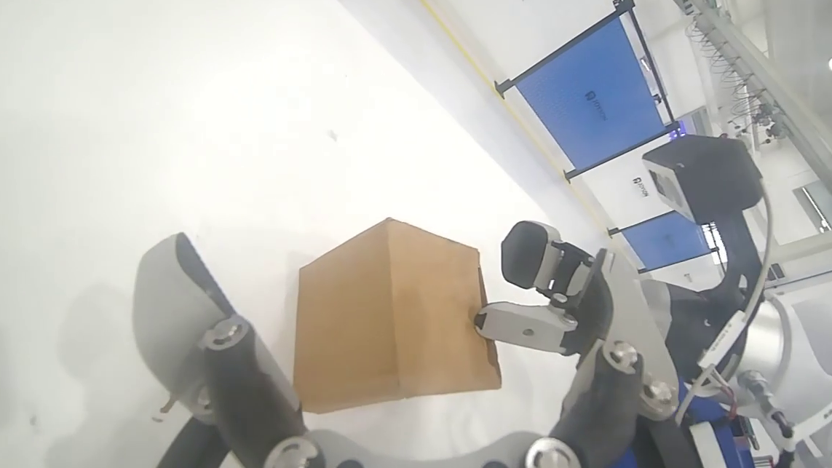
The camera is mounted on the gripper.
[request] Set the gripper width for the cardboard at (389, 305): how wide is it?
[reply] 10.8 cm
